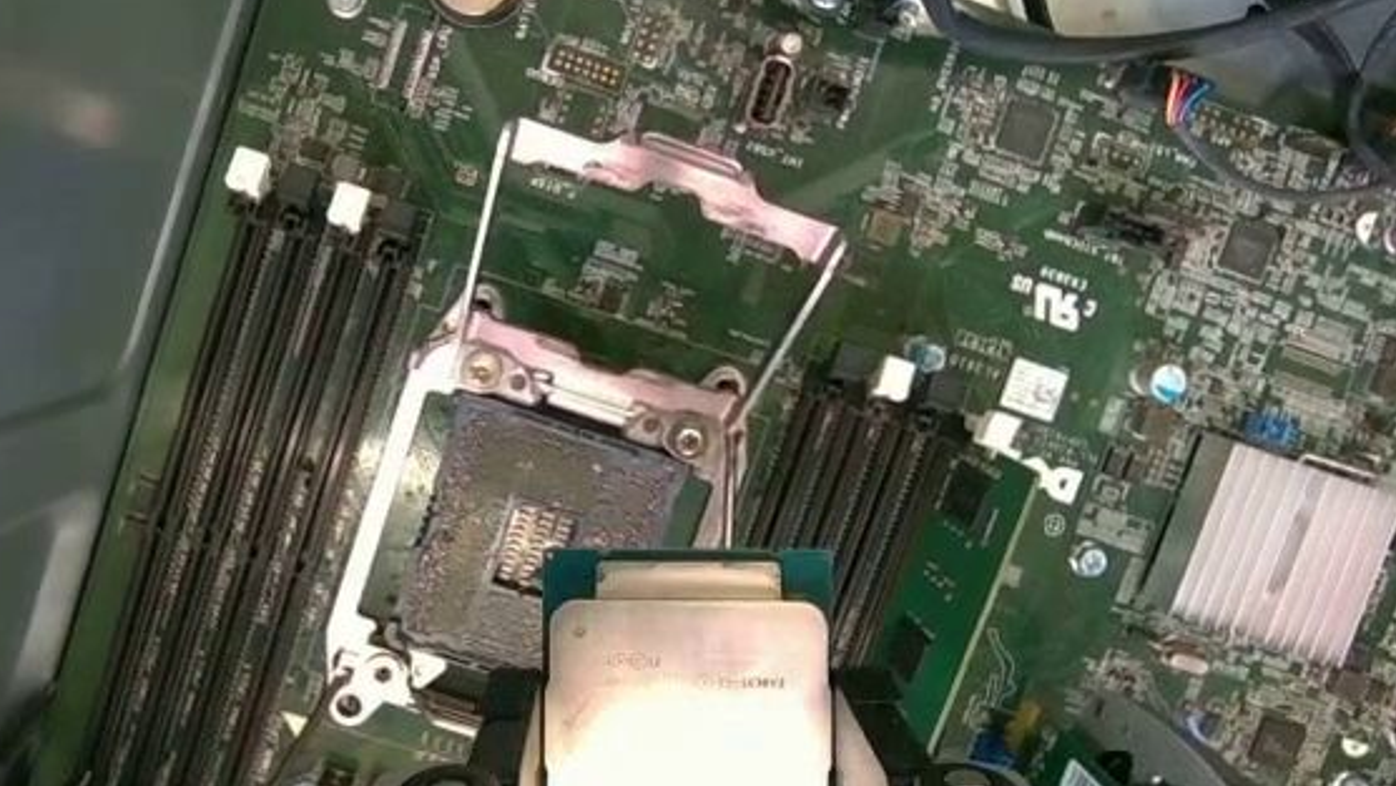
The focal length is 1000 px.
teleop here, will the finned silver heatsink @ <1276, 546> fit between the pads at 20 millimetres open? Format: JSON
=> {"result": false}
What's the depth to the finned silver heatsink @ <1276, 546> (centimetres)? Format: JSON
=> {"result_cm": 21.8}
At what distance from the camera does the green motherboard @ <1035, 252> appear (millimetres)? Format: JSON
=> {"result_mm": 220}
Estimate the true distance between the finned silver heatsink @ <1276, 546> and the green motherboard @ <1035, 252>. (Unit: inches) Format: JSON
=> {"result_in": 3.3}
